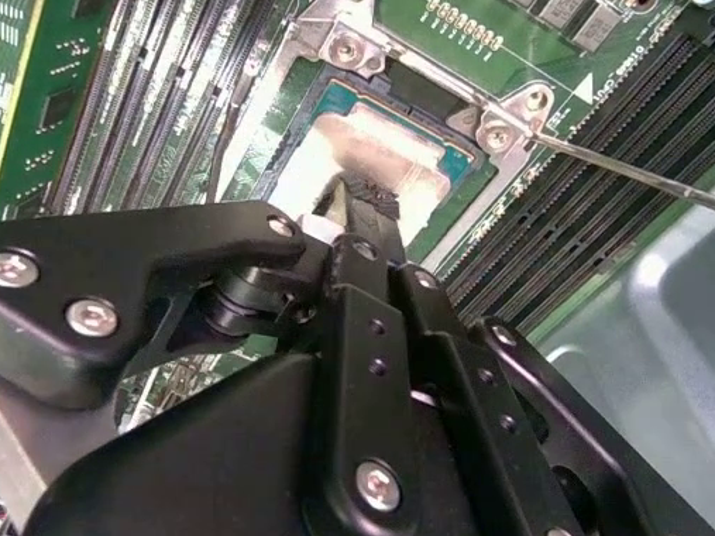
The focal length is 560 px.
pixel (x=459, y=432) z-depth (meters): 0.088
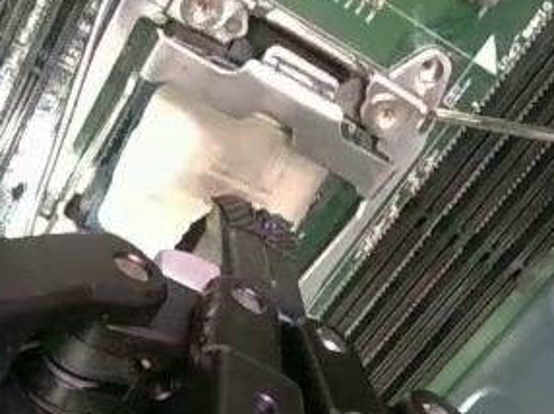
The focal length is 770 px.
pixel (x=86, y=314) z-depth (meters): 0.099
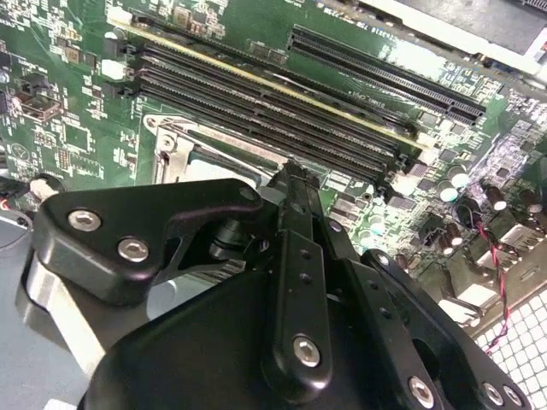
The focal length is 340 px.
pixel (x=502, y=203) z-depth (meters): 0.164
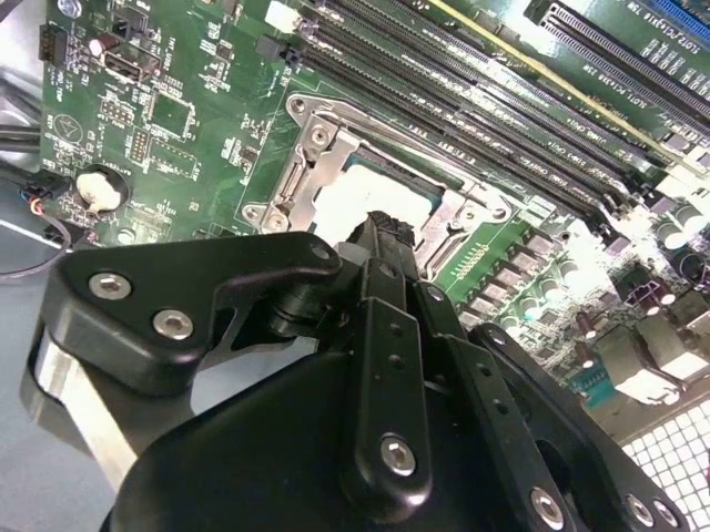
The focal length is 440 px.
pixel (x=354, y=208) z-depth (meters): 0.186
